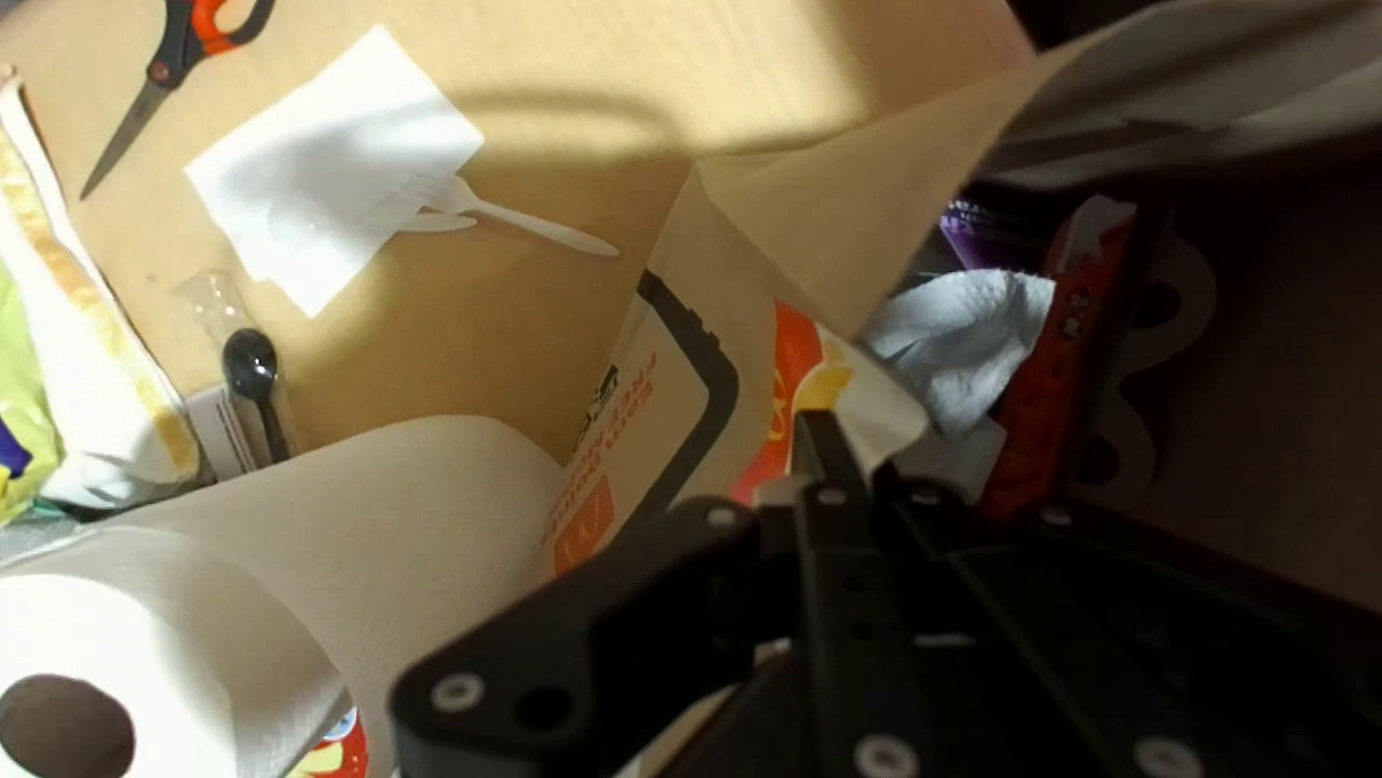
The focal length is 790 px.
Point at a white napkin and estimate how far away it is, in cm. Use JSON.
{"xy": [335, 162], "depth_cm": 51.8}
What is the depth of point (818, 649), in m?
0.087
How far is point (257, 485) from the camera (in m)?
0.302
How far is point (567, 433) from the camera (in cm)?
52.5
